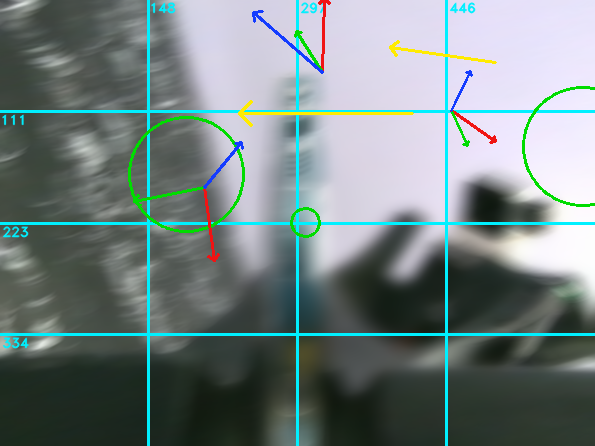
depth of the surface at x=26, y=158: 366 mm.
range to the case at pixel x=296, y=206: 95 mm.
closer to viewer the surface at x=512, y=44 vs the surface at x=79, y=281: The surface at x=79, y=281.
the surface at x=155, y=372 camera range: 37 mm.
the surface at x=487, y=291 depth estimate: 316 mm.
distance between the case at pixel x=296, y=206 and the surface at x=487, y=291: 262 mm.
